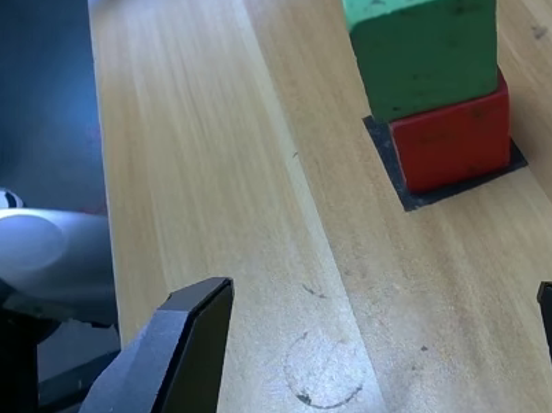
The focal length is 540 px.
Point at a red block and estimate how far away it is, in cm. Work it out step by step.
Position in the image: (453, 143)
Opposite edges: (399, 155), (508, 118)
Size in pixels = sqrt((508 - 399)^2 + (155 - 118)^2) = 115 px
Real size ≈ 3.7 cm
Depth = focal length * real size / size in pixels = 540 * 3.7 / 115 = 17.4 cm
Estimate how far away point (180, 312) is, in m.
0.103
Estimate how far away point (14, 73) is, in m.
1.743
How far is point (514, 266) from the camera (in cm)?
18.0
